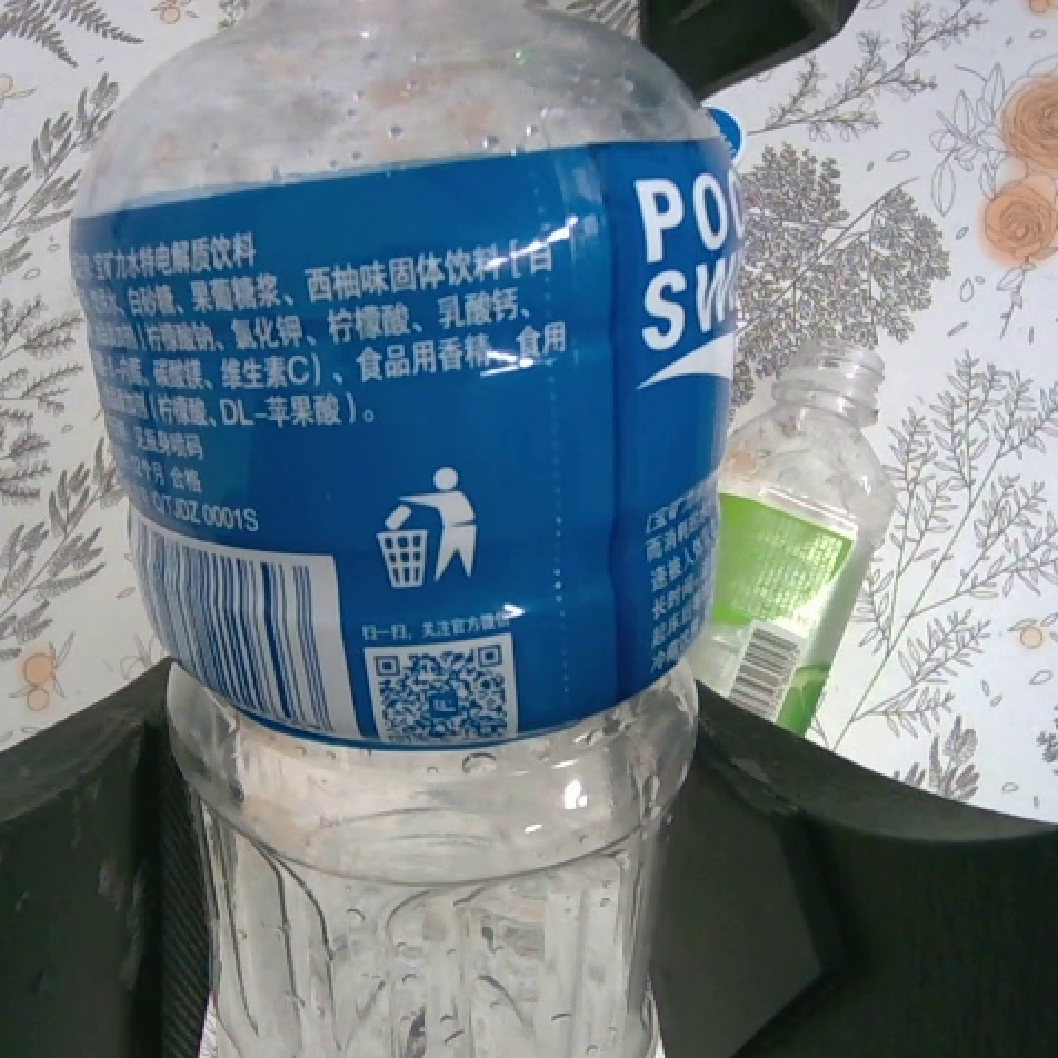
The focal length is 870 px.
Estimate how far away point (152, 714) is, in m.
0.104
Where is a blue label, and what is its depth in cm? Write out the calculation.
Position in the image: (414, 401)
Edge pixels: (397, 170), (479, 740)
Apparent size = sqrt((479 - 397)^2 + (740 - 170)^2) = 576 px
Actual size ≈ 4.4 cm
Distance from the camera = focal length * actual size / apparent size = 870 * 4.4 / 576 = 6.6 cm
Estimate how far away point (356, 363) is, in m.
0.061
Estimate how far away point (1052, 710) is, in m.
0.304
